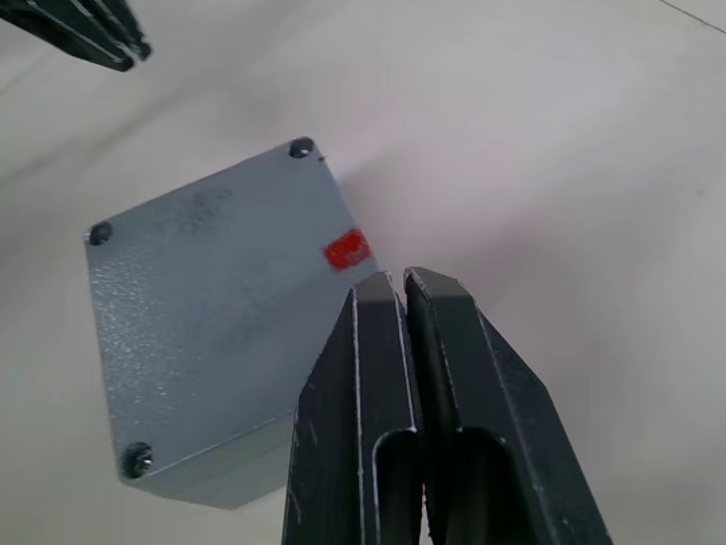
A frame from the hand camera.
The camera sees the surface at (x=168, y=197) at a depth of 0.146m.
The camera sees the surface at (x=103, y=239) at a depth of 0.144m.
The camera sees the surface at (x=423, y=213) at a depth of 0.192m.
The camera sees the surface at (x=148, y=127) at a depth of 0.237m.
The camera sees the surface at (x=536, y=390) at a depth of 0.067m.
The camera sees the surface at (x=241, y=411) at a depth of 0.112m.
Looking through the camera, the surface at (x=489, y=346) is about 0.070m away.
